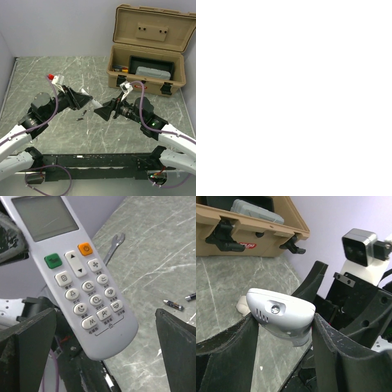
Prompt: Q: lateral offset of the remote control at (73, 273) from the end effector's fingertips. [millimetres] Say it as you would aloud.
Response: left by twenty-one millimetres

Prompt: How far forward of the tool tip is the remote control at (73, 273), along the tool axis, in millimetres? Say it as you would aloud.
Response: nine millimetres

